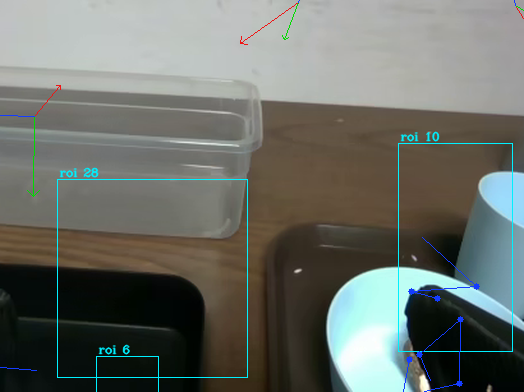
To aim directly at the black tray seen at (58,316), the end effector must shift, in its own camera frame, down.
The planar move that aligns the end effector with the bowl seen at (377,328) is 11cm right and 14cm down.
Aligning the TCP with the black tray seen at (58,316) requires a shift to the left.
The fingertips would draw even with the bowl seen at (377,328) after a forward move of 12cm.
